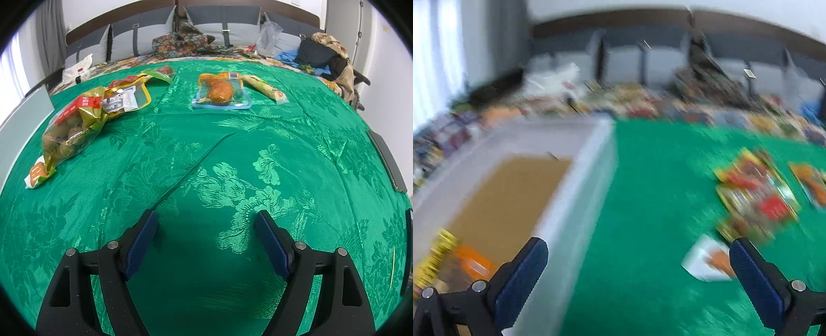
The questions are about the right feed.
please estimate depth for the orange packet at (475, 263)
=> 26.1 cm.
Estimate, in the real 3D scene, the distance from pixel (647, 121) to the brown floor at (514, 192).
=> 44.0 cm.
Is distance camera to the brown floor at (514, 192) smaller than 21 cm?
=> No.
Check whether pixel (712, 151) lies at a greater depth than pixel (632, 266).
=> Yes.
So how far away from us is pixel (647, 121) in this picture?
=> 66.1 cm.
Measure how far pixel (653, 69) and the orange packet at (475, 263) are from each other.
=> 127.5 cm.
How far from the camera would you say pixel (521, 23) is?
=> 141.7 cm.
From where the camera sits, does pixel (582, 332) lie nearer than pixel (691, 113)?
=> Yes.
